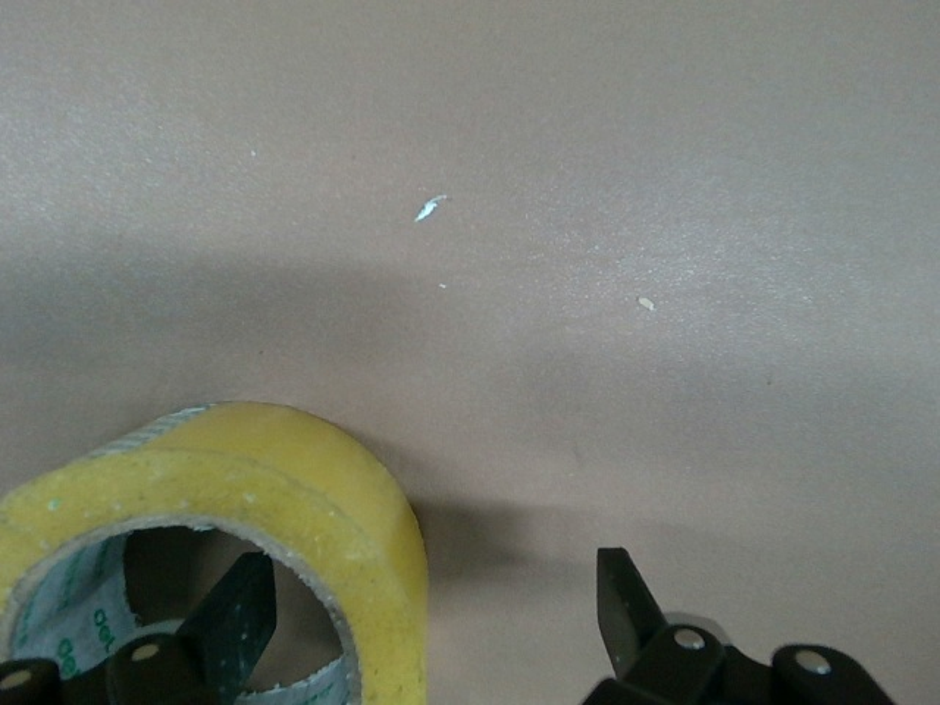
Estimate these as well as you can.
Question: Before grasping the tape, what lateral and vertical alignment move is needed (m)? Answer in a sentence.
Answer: Depth aside, aligning with the tape needs a move of 0.032 m to the left and 0.040 m up.

